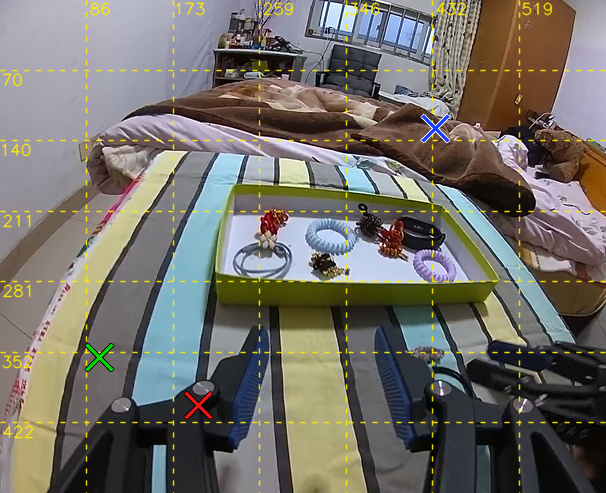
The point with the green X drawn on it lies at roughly 160 mm from the camera.
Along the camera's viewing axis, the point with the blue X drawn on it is 763 mm out.
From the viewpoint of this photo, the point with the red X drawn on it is 68 mm away.
